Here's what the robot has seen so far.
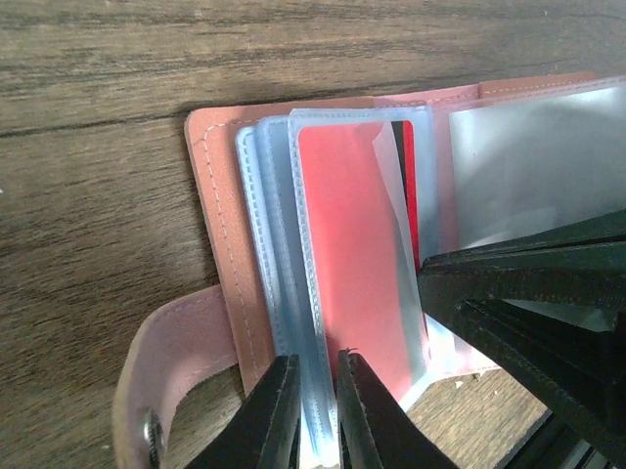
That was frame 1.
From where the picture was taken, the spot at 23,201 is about 3 in away.
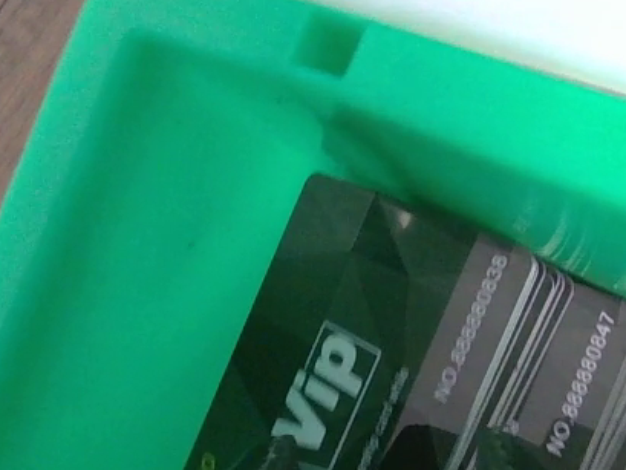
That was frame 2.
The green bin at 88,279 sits 3 in from the camera.
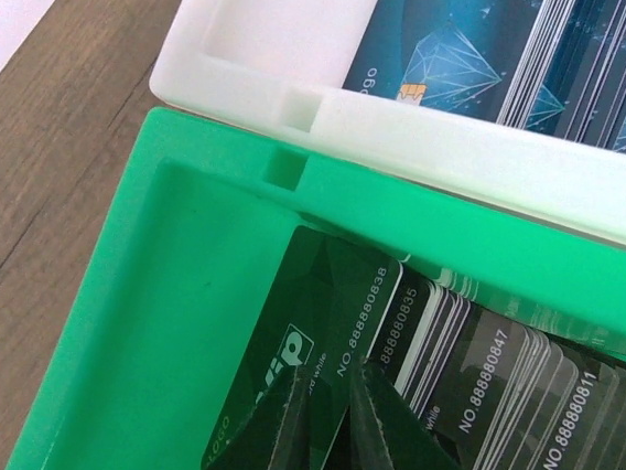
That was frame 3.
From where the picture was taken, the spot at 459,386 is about 4 in away.
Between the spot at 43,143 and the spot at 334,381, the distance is 8 in.
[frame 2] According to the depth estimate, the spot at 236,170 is 4 in from the camera.
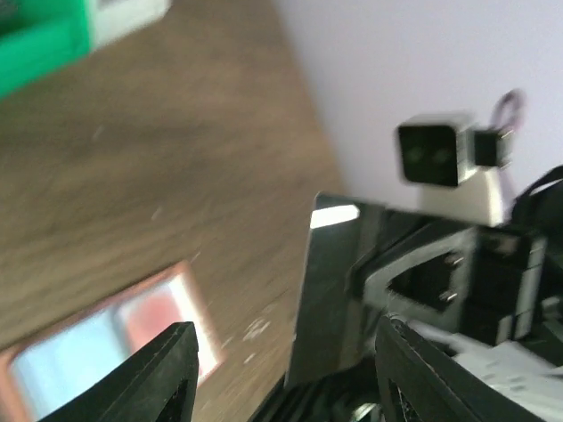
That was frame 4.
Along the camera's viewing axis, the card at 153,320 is 11 in out.
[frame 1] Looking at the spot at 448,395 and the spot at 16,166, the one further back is the spot at 448,395.
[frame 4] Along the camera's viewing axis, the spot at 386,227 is 7 in out.
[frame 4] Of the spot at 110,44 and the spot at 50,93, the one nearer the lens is the spot at 50,93.
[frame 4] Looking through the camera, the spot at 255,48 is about 22 in away.
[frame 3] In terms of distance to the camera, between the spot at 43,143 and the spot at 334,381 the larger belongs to the spot at 43,143.
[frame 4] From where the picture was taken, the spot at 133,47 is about 14 in away.
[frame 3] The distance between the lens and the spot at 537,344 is 4 in.
